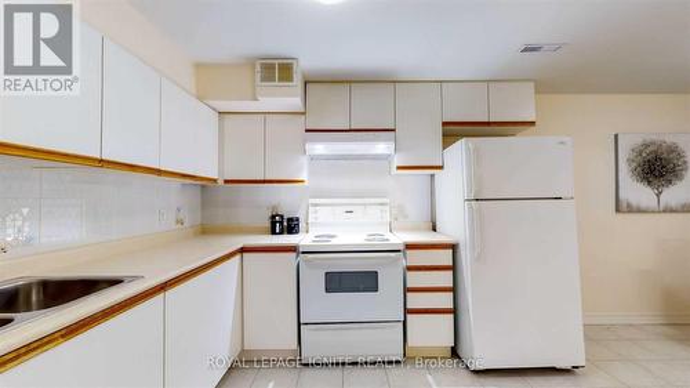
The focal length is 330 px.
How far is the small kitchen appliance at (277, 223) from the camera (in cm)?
290.6
